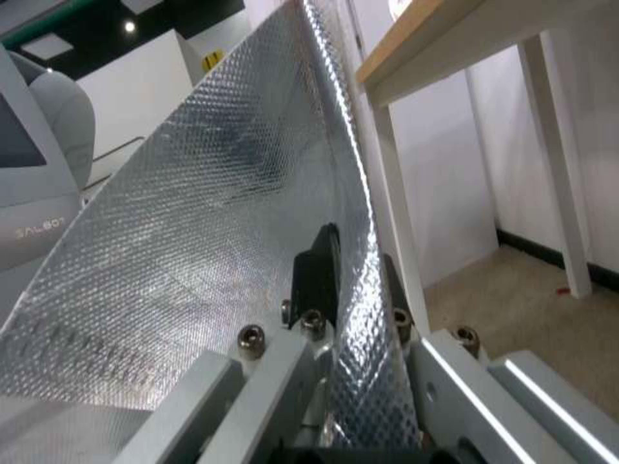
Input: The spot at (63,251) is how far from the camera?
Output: Close to 149 millimeters.
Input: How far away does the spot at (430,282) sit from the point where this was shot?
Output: Depth: 1426 millimeters.
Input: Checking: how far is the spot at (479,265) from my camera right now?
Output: 1383 millimeters from the camera.
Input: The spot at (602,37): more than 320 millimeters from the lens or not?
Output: Yes.
